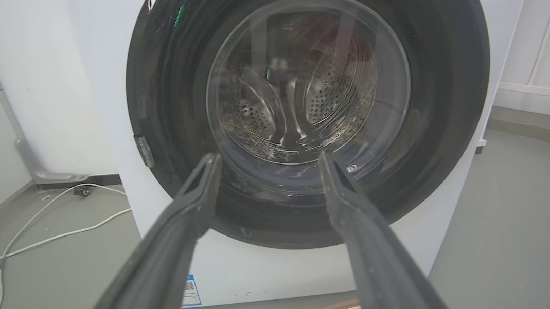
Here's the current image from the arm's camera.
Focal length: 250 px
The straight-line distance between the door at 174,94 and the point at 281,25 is 17.2 centimeters.
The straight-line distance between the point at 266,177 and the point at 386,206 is 20.6 centimeters.
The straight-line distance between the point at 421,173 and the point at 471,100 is 12.7 centimeters.
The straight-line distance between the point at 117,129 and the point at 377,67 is 39.8 centimeters.
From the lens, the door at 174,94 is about 33.0 centimeters away.
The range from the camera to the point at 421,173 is 40.1 centimeters.
